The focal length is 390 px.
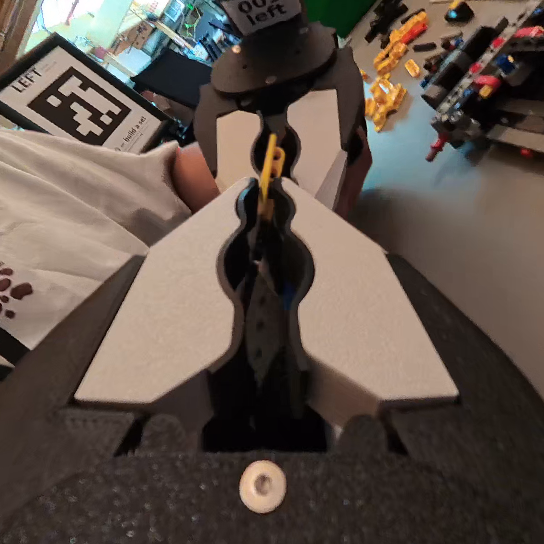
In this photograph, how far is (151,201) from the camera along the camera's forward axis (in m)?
0.44

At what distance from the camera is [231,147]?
0.18 metres

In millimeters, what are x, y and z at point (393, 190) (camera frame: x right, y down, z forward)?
(80, -57, 249)

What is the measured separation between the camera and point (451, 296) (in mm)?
176

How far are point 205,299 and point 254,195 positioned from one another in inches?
2.13

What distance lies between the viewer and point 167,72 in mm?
1450

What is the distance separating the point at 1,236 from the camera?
0.33 m

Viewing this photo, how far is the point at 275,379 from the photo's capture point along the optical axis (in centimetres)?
22.0

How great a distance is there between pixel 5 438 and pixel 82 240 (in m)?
0.35

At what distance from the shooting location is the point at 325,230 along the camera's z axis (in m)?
0.10

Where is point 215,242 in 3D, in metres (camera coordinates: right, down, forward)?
(-0.015, -0.009, 0.100)

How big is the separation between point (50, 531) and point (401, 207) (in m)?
0.22

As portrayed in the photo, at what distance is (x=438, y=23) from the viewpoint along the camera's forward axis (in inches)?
12.21

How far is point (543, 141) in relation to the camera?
0.524 ft

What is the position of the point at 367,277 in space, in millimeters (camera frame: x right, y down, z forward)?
(22, 0, 90)
